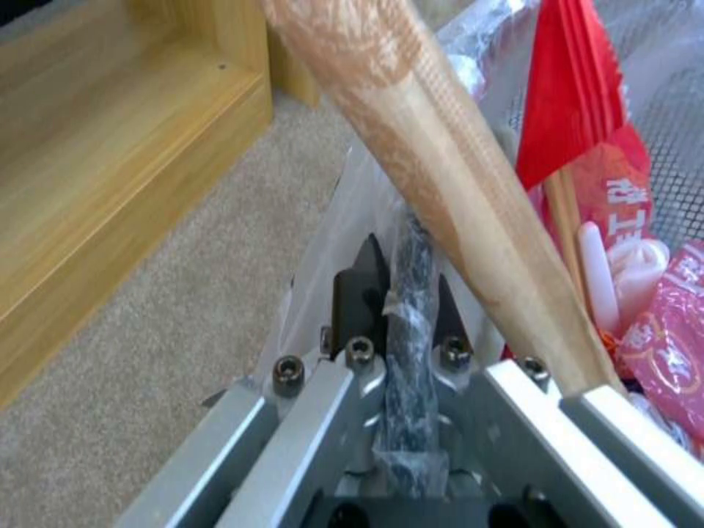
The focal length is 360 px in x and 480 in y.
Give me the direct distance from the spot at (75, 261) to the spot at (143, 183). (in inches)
4.5 inches
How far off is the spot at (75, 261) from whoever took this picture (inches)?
17.8 inches
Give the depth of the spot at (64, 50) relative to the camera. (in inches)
25.0 inches
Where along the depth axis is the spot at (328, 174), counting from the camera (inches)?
26.9 inches
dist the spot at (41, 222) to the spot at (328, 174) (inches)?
17.0 inches
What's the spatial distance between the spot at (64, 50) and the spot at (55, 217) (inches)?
12.7 inches
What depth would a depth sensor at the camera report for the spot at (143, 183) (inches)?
20.0 inches
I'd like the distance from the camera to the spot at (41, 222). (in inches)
18.1 inches
